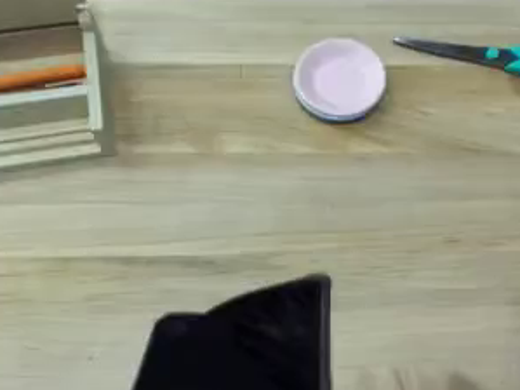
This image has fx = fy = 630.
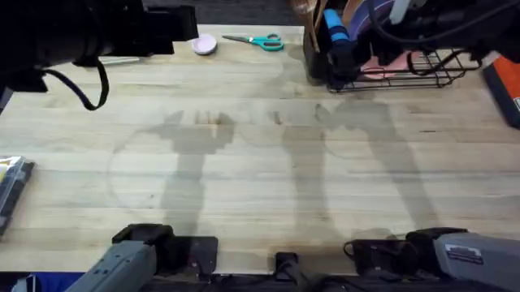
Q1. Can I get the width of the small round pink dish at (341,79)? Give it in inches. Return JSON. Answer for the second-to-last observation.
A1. {"answer_in": 3.2}

